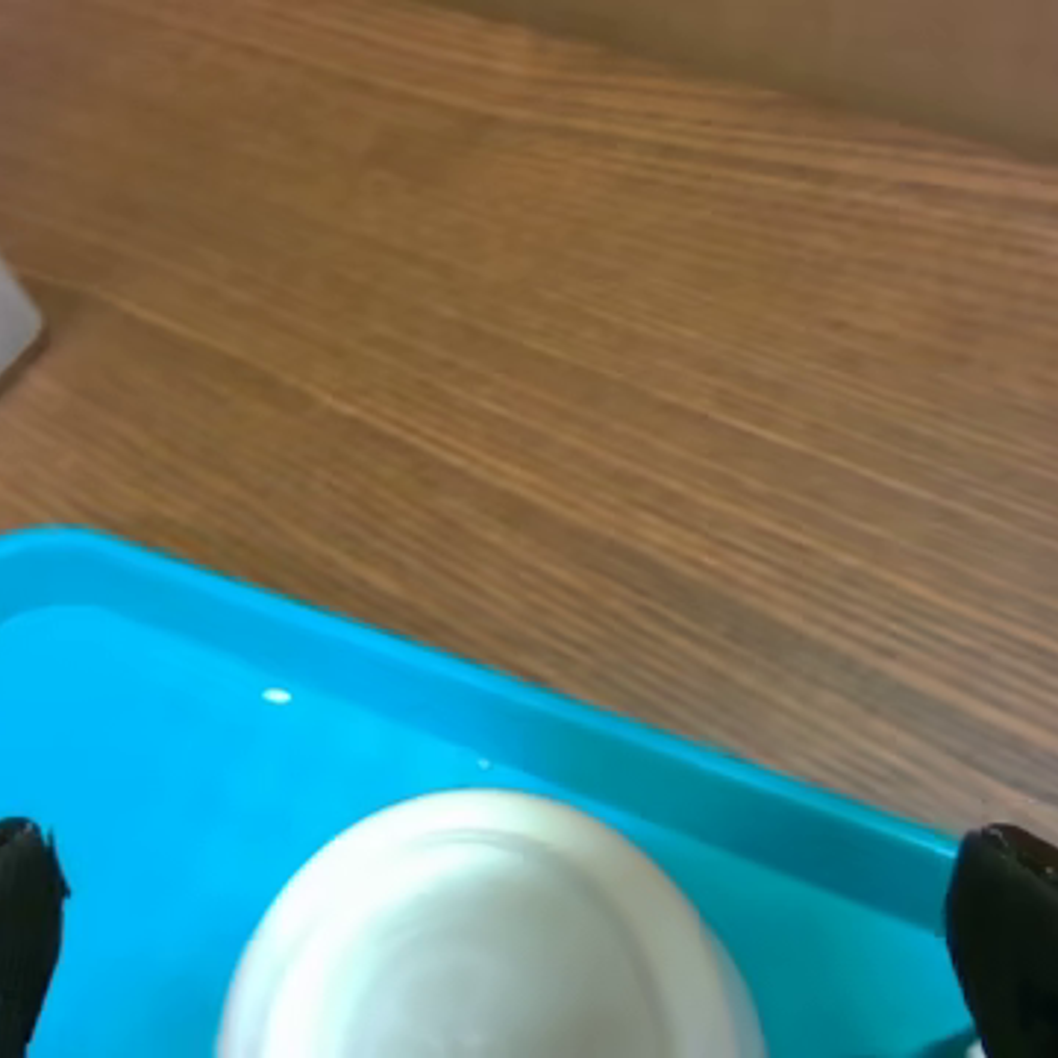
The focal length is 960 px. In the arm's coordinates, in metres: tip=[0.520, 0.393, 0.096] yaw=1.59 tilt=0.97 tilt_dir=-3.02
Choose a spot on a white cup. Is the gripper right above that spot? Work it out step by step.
White cup: at (465, 918)
Where the gripper would land: (514, 891)
Gap right in the image: about -0.005 m
Gap up in the image: about -0.003 m
Image right, in the arm's axes = (cos(yaw), sin(yaw)) = (cos(1.59), sin(1.59)) = (-0.019, 1.000)
Image up, in the arm's axes = (-sin(yaw), cos(yaw)) = (-1.000, -0.019)
Move = gap right * image right + gap up * image up = -0.005 * (-0.019, 1.000) + (-0.003) * (-1.000, -0.019) = (0.003, -0.005) m
Goal = tip + move = (0.520, 0.393) + (0.003, -0.005) = (0.523, 0.388) m
Distance to move = sqrt(0.003^2 + (-0.005)^2) = 0.006 m
Lined up (within 0.02 m)? 0.006 < 0.02, so yes
